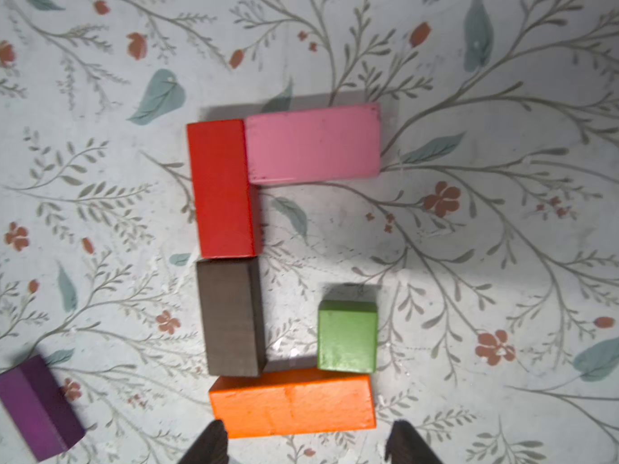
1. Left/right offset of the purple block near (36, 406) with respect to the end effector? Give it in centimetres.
left 17 centimetres
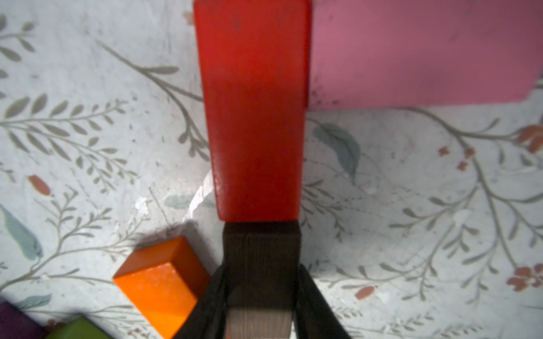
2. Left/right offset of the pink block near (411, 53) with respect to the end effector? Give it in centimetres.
right 4 centimetres
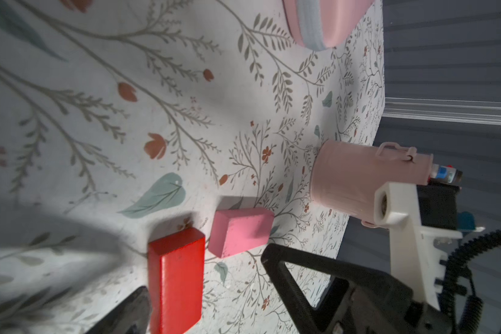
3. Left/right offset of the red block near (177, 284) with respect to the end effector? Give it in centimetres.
left 4 centimetres
